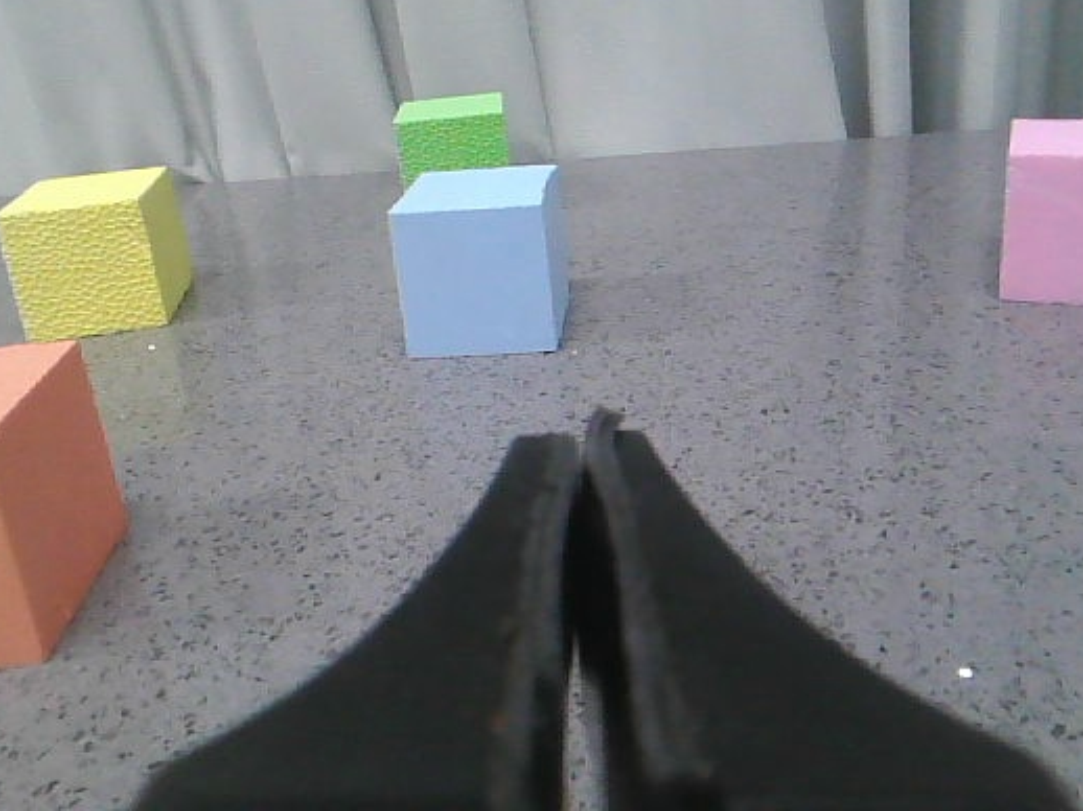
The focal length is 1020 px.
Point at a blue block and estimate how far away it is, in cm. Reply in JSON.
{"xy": [479, 235], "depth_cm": 38.7}
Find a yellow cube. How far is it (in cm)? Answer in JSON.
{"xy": [95, 245], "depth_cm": 45.2}
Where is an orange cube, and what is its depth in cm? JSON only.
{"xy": [15, 506], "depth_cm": 25.0}
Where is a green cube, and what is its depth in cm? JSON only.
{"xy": [446, 132], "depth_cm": 56.2}
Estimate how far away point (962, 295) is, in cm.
41.9
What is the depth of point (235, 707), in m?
0.236
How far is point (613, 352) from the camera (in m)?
0.399
